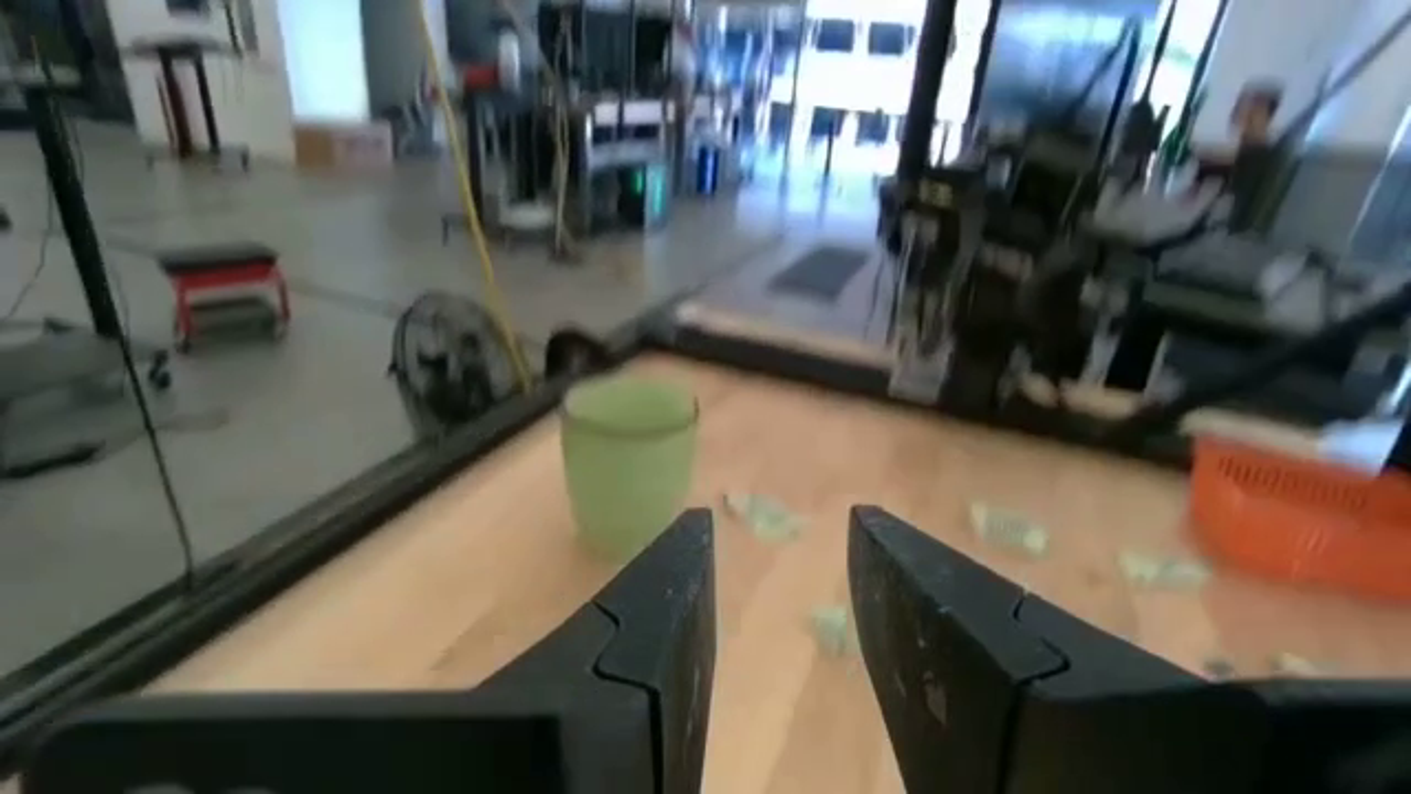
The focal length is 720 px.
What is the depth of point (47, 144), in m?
2.206
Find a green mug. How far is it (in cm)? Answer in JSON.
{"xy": [620, 488], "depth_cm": 43.6}
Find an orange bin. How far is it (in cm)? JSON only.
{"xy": [1301, 519], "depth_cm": 49.2}
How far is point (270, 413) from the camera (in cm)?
241.2
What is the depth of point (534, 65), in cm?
459.3
